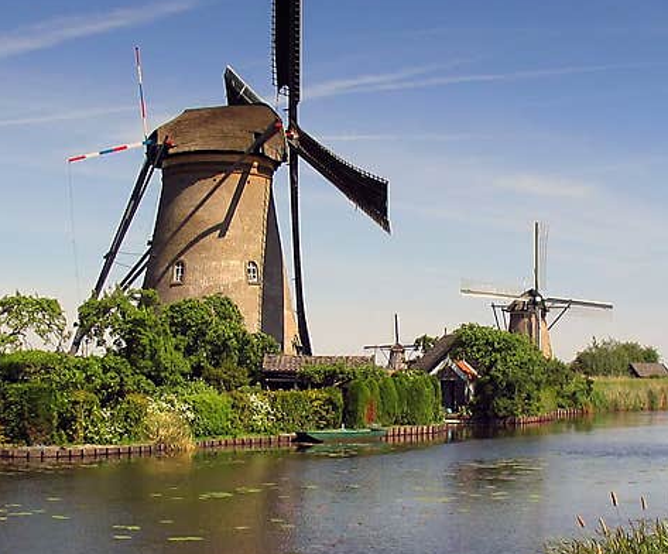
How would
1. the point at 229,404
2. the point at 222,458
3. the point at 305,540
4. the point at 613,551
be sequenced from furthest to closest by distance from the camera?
1. the point at 229,404
2. the point at 222,458
3. the point at 305,540
4. the point at 613,551

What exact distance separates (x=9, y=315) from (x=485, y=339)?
2057cm

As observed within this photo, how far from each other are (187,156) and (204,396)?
8118mm

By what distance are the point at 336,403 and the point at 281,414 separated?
1.99m

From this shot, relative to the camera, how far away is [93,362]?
24.1 metres

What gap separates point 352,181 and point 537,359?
1234 cm

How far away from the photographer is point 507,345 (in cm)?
4051

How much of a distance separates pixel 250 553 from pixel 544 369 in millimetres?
31323

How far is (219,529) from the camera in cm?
1277

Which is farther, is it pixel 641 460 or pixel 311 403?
pixel 311 403

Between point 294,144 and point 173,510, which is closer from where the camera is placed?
point 173,510

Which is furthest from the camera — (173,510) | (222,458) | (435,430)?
(435,430)

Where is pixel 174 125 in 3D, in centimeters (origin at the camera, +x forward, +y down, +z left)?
(3189, -433, 458)

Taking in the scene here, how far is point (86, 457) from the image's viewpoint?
2212cm

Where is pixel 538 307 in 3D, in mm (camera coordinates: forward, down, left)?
(50883, 1417, -9376)

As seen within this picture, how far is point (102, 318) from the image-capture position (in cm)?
2653

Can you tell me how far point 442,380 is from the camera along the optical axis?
4240 centimetres

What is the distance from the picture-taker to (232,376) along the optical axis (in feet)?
93.2

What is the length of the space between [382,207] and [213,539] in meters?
20.9

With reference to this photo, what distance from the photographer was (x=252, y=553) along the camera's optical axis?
36.8 ft

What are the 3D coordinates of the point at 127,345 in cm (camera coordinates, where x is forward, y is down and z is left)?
(2644, 165, 498)

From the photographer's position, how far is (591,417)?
43931mm

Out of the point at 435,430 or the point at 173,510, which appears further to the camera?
the point at 435,430
